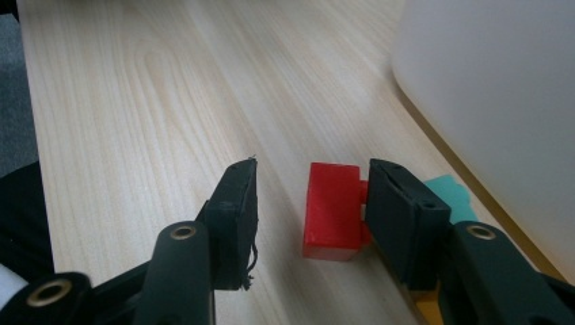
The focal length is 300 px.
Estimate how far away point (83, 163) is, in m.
0.150
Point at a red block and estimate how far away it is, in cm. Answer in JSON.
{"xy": [331, 214], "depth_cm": 9.6}
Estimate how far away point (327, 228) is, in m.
0.094
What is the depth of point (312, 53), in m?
0.181
